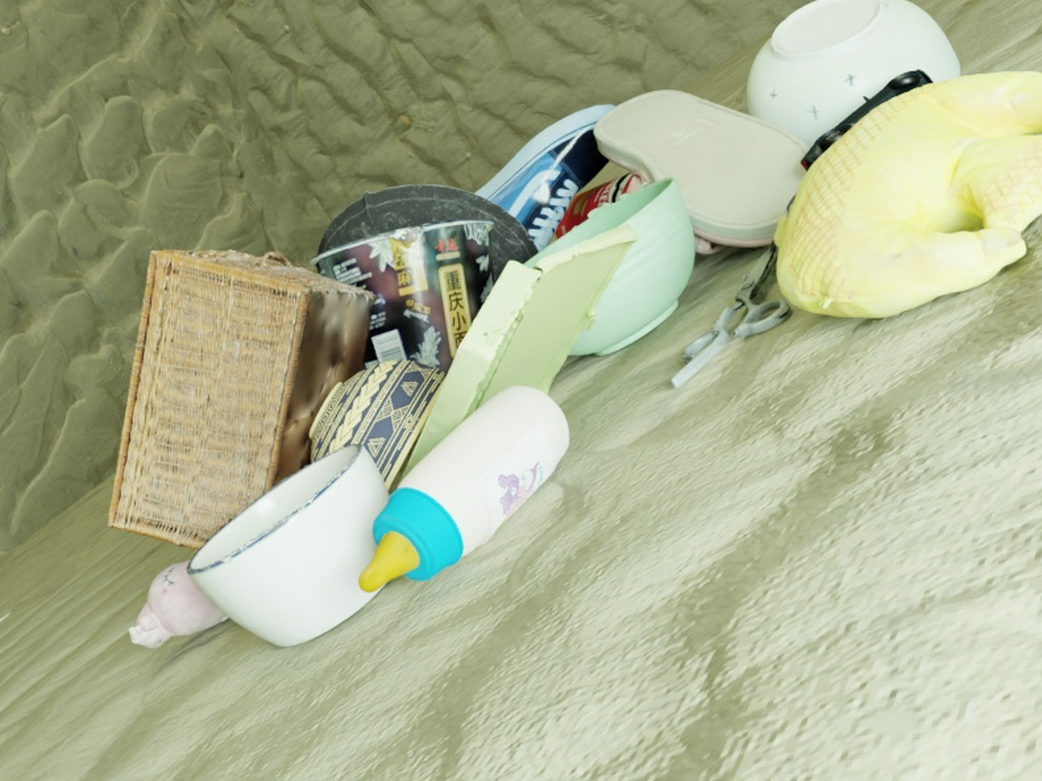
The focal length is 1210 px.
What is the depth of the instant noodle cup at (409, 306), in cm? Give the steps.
Edges: (312, 261), (490, 261)
Physical size across the view ~ 12.9 cm
Size in pixels = 490 - 312 = 178 px
Depth = focal length * physical size / size in pixels = 1210 * 12.9 / 178 = 87.7 cm
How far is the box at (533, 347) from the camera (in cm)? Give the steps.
Edges: (630, 229), (405, 469)
Physical size across the view ~ 19.0 cm
Size in pixels = sqrt((630 - 405)**2 + (469 - 229)**2) = 329 px
Depth = focal length * physical size / size in pixels = 1210 * 19.0 / 329 = 69.9 cm
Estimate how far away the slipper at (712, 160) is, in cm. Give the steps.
Edges: (597, 122), (785, 211)
Physical size across the view ~ 15.6 cm
Size in pixels = sqrt((785 - 597)**2 + (211 - 122)**2) = 208 px
Depth = focal length * physical size / size in pixels = 1210 * 15.6 / 208 = 90.8 cm
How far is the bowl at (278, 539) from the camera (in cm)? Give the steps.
Edges: (213, 604), (379, 471)
Physical size across the view ~ 11.6 cm
Size in pixels = sqrt((379 - 213)**2 + (604 - 471)**2) = 213 px
Depth = focal length * physical size / size in pixels = 1210 * 11.6 / 213 = 65.9 cm
